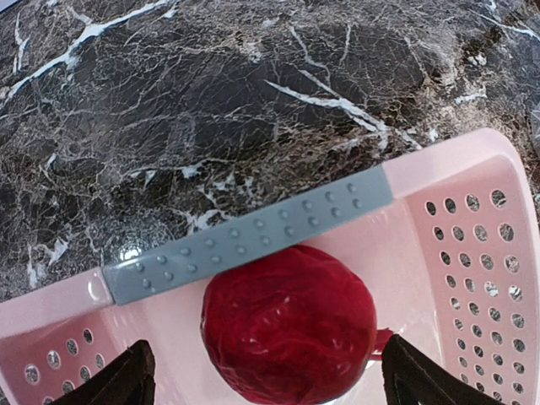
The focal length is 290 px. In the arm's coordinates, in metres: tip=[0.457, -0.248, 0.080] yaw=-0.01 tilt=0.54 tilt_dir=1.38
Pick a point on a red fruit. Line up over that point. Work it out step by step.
Red fruit: at (289, 320)
Spot straight below the gripper: (269, 356)
Error right in the image ≈ 0.007 m
Error up in the image ≈ 0.015 m
Image right, in the arm's axes = (cos(yaw), sin(yaw)) = (cos(-0.01), sin(-0.01)) = (1.000, -0.010)
Image up, in the arm's axes = (-sin(yaw), cos(yaw)) = (0.010, 1.000)
Move = error right × image right + error up × image up = 0.007 × (1.000, -0.010) + 0.015 × (0.010, 1.000) = (0.007, 0.015) m
Goal = tip + move = (0.457, -0.248) + (0.007, 0.015) = (0.464, -0.233) m
Length of the move = √(0.007² + 0.015²) = 0.017 m
Lined up to begin with (within 0.02 m)? 0.017 < 0.02, so yes
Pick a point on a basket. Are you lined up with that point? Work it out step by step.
Basket: at (434, 225)
Spot straight below the gripper: (269, 356)
Error right in the image ≈ 0.096 m
Error up in the image ≈ 0.045 m
Image right, in the arm's axes = (cos(yaw), sin(yaw)) = (cos(-0.01), sin(-0.01)) = (1.000, -0.010)
Image up, in the arm's axes = (-sin(yaw), cos(yaw)) = (0.010, 1.000)
Move = error right × image right + error up × image up = 0.096 × (1.000, -0.010) + 0.045 × (0.010, 1.000) = (0.096, 0.044) m
Goal = tip + move = (0.457, -0.248) + (0.096, 0.044) = (0.553, -0.204) m
Length of the move = √(0.096² + 0.044²) = 0.106 m
Lined up (within 0.02 m)? 0.106 ≥ 0.02, so no
